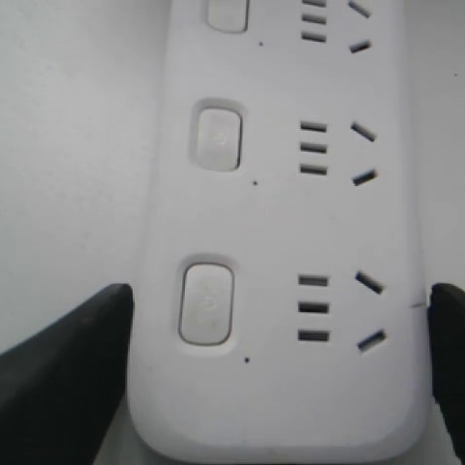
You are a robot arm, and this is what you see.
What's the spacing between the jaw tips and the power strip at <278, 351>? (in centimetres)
1.2
